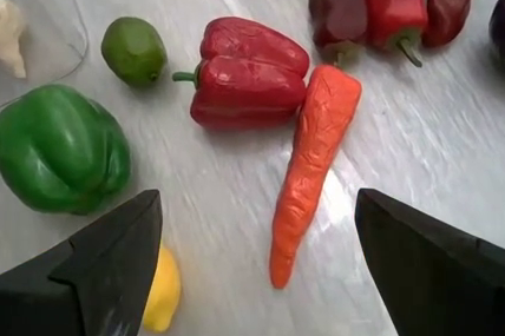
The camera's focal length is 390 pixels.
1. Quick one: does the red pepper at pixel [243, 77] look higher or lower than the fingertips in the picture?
Higher.
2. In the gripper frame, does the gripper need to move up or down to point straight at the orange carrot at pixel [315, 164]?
Down.
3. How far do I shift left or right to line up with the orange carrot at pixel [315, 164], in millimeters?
47 millimeters to the right.
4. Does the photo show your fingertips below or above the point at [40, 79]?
Below.
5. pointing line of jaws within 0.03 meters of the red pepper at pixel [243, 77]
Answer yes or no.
Yes.
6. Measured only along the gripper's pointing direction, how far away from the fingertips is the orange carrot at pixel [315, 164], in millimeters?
123 millimeters.
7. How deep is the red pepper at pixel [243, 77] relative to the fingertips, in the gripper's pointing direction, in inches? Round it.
5 inches.
